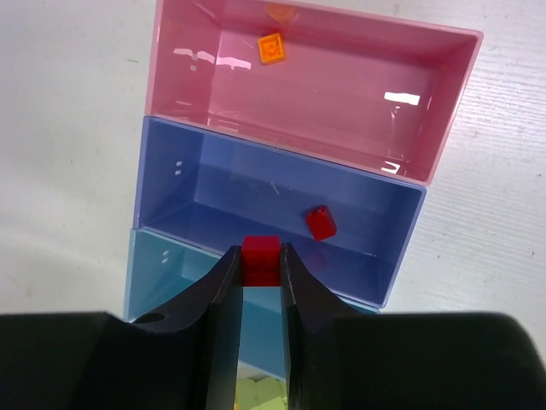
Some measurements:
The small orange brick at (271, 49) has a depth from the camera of 23.5 centimetres.
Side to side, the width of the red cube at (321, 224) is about 1.8 centimetres.
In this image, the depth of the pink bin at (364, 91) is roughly 23.2 centimetres.
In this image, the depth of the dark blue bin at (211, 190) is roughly 28.0 centimetres.
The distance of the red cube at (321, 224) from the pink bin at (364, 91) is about 9.8 centimetres.
